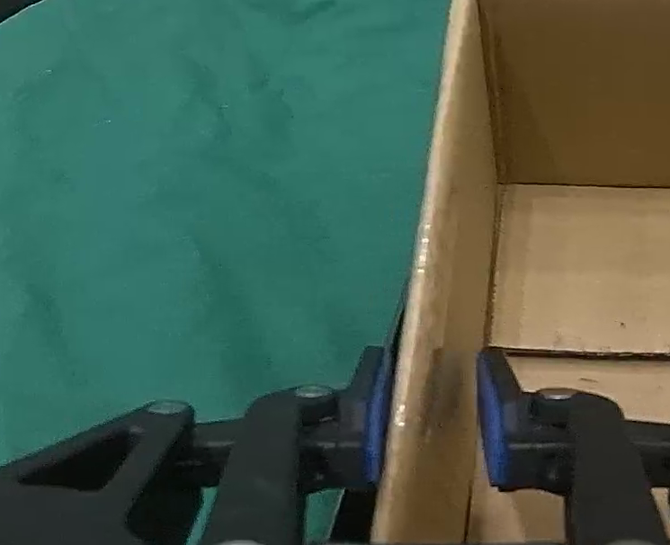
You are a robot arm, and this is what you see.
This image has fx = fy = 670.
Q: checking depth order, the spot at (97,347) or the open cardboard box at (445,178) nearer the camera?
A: the open cardboard box at (445,178)
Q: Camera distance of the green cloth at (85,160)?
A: approximately 31.6 cm
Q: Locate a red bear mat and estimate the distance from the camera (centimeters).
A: No red bear mat in view, so I can't say.
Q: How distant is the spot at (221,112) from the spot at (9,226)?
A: approximately 12.4 cm
